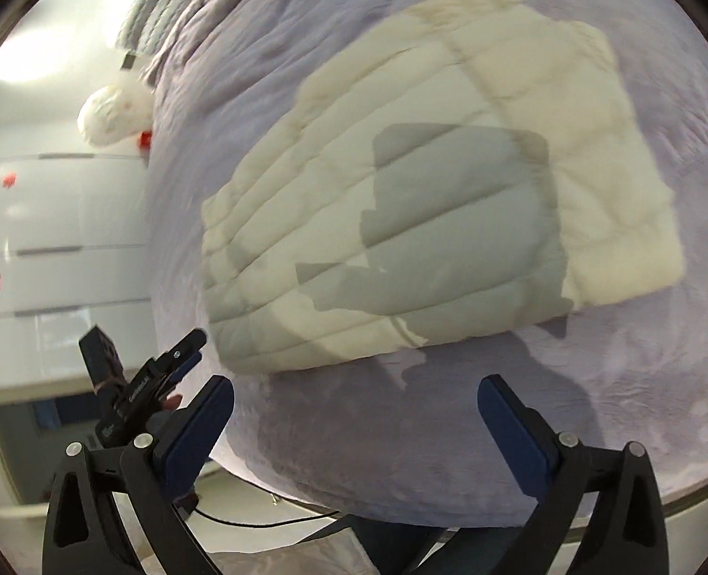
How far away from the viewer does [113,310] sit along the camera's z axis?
129.2 centimetres

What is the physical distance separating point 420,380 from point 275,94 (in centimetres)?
41.1

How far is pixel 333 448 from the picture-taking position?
26.5 centimetres

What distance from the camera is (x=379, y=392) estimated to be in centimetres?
23.0

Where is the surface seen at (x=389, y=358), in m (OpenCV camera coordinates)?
(0.028, 0.056, 0.226)

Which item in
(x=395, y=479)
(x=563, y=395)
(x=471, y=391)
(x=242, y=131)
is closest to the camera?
(x=563, y=395)

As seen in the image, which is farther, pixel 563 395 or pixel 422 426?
pixel 422 426

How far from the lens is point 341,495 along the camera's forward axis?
0.277 meters

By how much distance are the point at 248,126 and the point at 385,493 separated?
54.0 centimetres

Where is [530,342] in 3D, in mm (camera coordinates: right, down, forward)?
(111, 34, 157)

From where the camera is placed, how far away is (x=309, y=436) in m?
0.292

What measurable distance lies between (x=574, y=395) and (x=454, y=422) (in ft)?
0.293

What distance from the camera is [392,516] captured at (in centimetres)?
22.8

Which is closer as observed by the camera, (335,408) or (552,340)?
(552,340)

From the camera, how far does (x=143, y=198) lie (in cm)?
160.1

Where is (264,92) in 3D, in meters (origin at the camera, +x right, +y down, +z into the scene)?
(-0.140, -0.304, 0.363)

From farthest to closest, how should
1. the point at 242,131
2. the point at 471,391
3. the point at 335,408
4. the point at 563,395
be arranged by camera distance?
the point at 242,131 → the point at 335,408 → the point at 471,391 → the point at 563,395

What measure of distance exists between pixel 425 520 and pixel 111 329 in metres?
1.822

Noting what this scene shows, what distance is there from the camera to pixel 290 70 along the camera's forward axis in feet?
1.033

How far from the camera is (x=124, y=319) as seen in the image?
1335 millimetres

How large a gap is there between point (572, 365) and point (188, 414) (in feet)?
0.648

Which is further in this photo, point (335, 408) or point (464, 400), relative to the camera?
point (335, 408)

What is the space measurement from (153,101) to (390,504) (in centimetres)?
247.0
